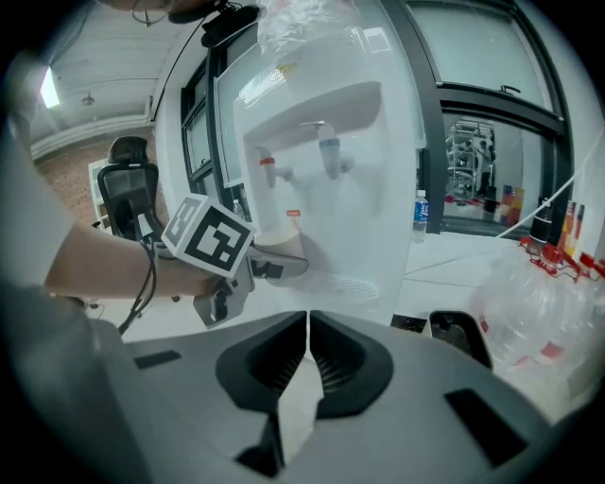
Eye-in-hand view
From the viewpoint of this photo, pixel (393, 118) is 11.0 centimetres away.
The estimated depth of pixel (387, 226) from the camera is 17.5 centimetres.
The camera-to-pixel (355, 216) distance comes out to 20.2 centimetres.
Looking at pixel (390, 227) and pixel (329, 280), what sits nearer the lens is pixel (390, 227).
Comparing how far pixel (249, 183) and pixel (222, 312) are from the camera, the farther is pixel (249, 183).
